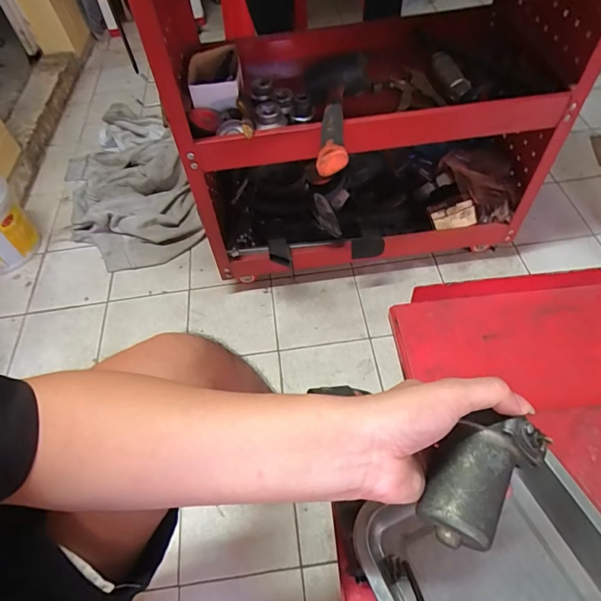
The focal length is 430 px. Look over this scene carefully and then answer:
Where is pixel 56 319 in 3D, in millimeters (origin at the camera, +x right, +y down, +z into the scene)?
(-572, 44, 999)

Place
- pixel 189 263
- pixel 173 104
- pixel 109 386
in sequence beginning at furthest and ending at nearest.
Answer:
pixel 189 263, pixel 173 104, pixel 109 386

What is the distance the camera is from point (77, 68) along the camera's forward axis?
156.0 centimetres

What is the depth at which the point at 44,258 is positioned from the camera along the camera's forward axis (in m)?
1.108

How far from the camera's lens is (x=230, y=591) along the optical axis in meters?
0.675

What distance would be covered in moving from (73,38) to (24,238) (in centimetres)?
119.9

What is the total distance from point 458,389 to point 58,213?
4.090 feet

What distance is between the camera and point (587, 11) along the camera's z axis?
68.7cm

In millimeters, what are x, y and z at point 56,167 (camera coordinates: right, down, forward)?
(-751, -409, 1312)

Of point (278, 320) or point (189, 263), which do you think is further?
point (189, 263)

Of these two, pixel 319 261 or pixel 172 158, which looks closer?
pixel 319 261

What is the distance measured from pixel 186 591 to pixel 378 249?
703 millimetres

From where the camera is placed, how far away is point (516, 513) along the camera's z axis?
418mm

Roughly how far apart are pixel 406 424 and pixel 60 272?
1.066 metres

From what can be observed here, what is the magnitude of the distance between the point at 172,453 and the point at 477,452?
0.198m

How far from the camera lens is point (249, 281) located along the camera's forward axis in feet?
3.322

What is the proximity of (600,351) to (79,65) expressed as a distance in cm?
183.8

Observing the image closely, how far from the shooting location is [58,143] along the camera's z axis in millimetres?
1379

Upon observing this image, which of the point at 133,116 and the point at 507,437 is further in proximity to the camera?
the point at 133,116

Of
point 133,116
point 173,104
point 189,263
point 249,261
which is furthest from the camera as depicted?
point 133,116

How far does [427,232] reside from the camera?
3.086 feet

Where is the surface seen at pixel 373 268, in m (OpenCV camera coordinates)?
(0.178, -0.077, 1.042)

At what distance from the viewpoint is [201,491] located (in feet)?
0.860
